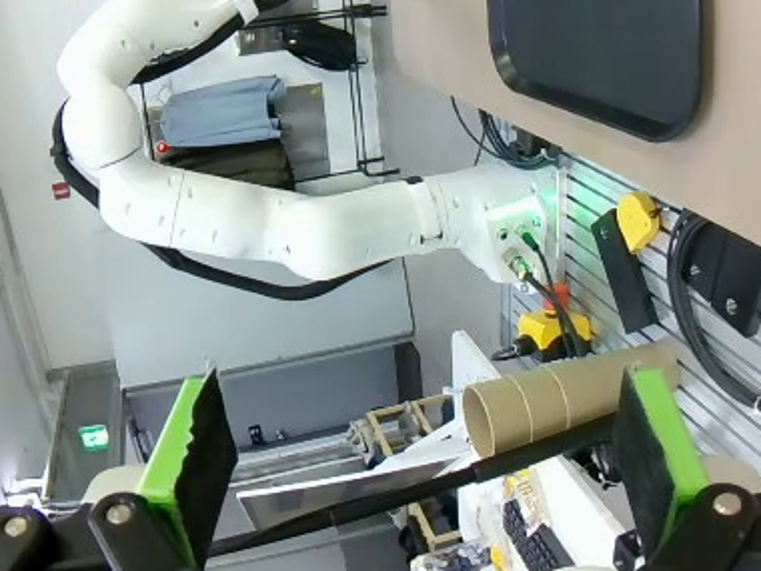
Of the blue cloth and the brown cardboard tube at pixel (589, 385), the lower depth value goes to the brown cardboard tube.
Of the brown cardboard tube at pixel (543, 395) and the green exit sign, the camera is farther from the green exit sign.
